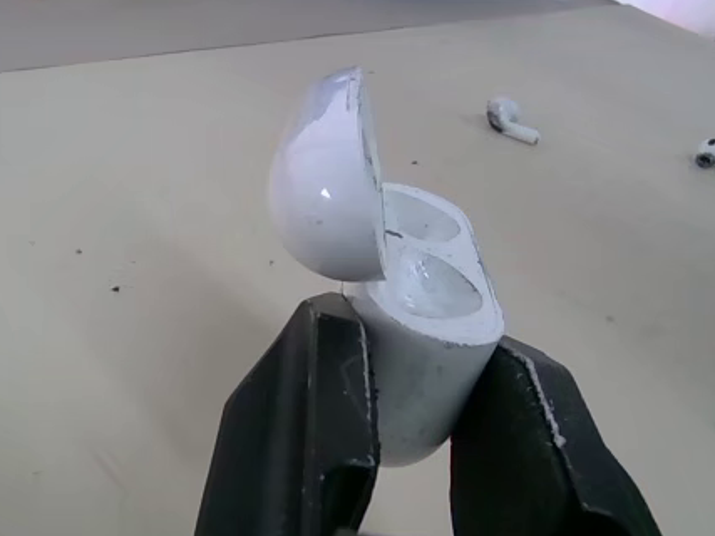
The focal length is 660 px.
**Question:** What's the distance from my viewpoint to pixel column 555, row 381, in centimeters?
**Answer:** 8

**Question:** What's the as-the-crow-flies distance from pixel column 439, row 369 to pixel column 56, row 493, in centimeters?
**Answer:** 9

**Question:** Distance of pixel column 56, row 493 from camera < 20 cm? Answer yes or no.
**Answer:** Yes

